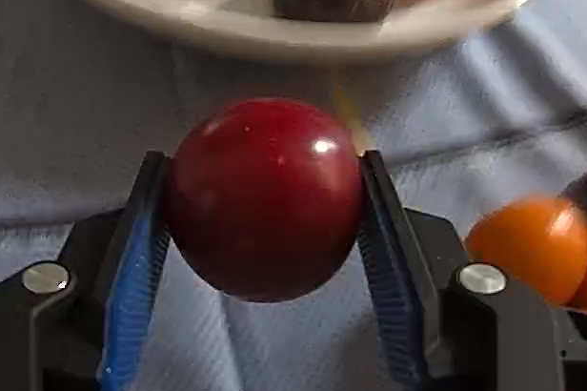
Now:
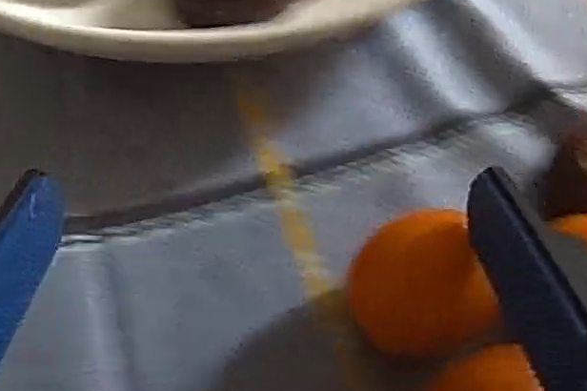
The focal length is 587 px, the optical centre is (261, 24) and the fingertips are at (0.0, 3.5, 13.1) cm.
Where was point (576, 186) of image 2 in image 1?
out of view
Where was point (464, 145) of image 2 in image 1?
[522, 151]
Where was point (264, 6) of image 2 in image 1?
[364, 17]
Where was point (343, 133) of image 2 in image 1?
[425, 134]
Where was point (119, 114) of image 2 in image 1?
[226, 105]
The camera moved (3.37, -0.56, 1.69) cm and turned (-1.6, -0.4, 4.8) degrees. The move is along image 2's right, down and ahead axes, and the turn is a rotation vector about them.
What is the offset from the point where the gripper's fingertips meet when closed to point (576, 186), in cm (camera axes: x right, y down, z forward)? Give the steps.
In image 1: out of view, so can't triangulate
Depth ~ 14.0 cm
Right of the camera ~ 8.6 cm
Down from the camera ~ 4.4 cm
Offset = (right, down, depth) - fingertips = (8.6, 4.4, 14.0) - (0.0, 3.5, 13.1) = (8.6, 0.9, 0.9) cm
Would the fingertips close on that exact spot? no
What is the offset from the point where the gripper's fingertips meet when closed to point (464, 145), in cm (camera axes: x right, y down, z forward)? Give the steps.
In image 1: (522, 151)
Lens distortion: too large to triangulate
Depth ~ 16.8 cm
Right of the camera ~ 6.2 cm
Down from the camera ~ 3.7 cm
Offset = (right, down, depth) - fingertips = (6.2, 3.7, 16.8) - (0.0, 3.5, 13.1) = (6.2, 0.2, 3.7) cm
Would the fingertips close on that exact spot? no
